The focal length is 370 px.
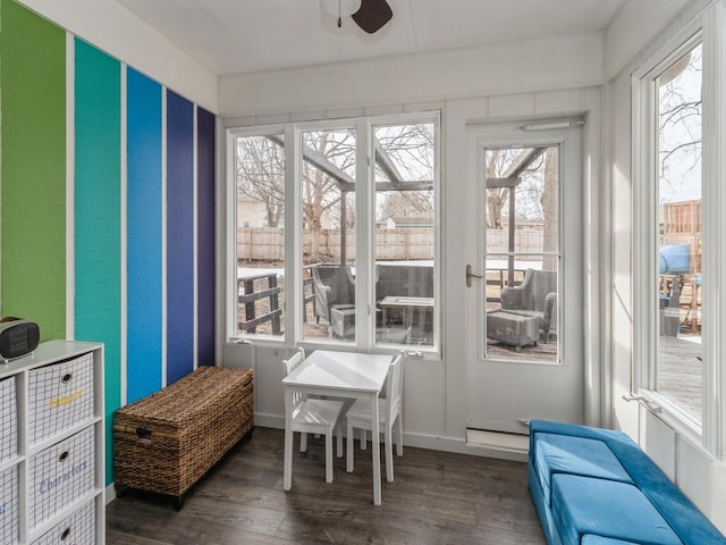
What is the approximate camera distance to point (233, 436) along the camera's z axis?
2.48m

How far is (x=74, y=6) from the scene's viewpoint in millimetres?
1856

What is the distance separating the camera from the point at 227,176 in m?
2.99

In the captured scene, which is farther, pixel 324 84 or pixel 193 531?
pixel 324 84

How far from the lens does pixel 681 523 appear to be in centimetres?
135

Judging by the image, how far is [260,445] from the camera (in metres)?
2.65

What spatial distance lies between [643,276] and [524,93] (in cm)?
137

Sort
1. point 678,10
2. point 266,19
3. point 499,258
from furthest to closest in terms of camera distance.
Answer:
point 499,258 → point 266,19 → point 678,10

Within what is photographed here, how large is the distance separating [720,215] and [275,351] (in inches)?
106

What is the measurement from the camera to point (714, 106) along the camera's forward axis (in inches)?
55.4

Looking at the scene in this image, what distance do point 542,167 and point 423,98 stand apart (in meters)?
0.96

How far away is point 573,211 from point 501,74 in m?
1.04

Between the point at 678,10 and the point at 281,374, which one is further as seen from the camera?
the point at 281,374

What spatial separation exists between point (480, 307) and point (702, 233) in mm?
1383

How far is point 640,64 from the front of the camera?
6.42 feet

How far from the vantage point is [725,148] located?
4.53 feet

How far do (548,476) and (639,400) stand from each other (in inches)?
27.1

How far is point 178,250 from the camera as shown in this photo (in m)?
2.60

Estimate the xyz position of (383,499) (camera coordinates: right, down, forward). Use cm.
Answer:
(12, 127, 207)

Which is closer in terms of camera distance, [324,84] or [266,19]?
[266,19]

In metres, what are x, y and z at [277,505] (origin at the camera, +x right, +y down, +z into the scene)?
(-0.47, 1.27, 2.02)

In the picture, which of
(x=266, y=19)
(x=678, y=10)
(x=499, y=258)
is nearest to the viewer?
(x=678, y=10)

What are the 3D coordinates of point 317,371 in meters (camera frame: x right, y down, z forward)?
(-0.28, 0.61, 2.27)
